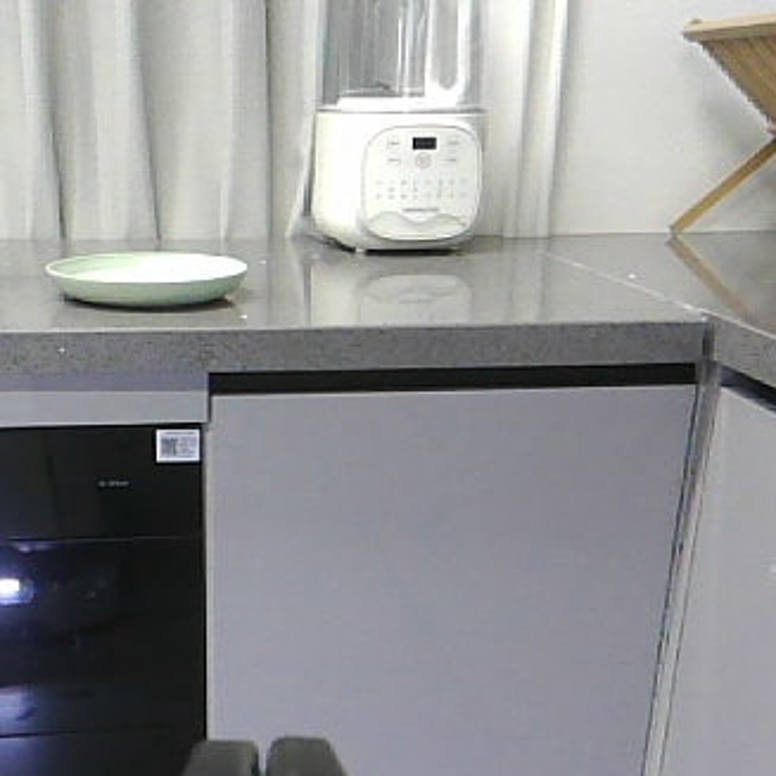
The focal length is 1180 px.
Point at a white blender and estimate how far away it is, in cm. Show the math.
Position in the image: (399, 117)
Opposite edges: (316, 125), (482, 125)
Size in pixels = 482 − 316 = 166 px
True size ≈ 20.3 cm
Distance from the camera = focal length × true size / size in pixels = 1180 × 20.3 / 166 = 144.3 cm
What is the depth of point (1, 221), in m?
1.606
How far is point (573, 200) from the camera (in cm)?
167.6
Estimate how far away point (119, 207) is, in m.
1.608
